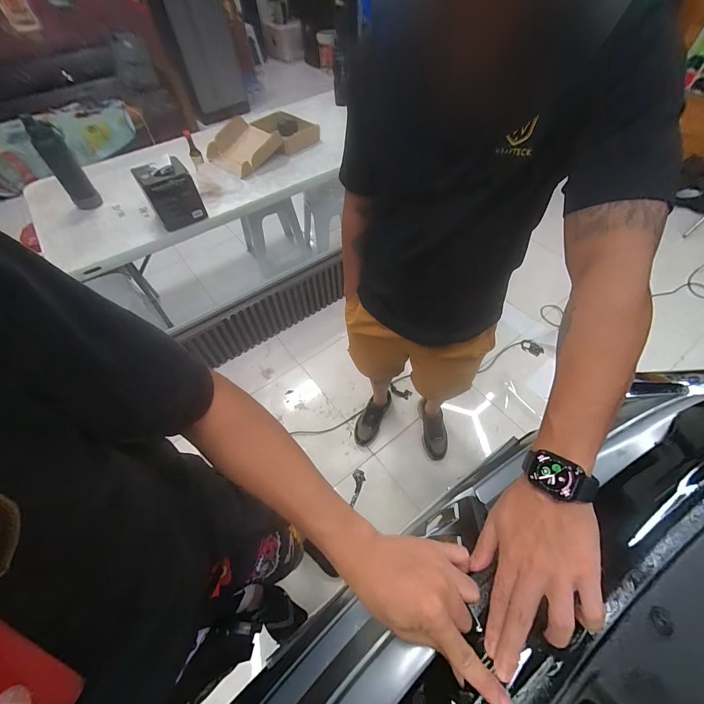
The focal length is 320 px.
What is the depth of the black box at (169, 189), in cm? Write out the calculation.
Opposite edges: (149, 163), (186, 227)
Real span ≈ 26.3 cm
Span in the image = √((186 − 149)² + (227 − 163)²) = 74 px
Distance from the camera = focal length × real span / span in the image = 320 × 26.3 / 74 = 113.7 cm
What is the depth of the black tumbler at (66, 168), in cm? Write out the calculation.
Opposite edges: (29, 115), (92, 210)
Real span ≈ 41.3 cm
Span in the image = √((92 − 29)² + (210 − 115)²) = 114 px
Distance from the camera = focal length × real span / span in the image = 320 × 41.3 / 114 = 115.9 cm
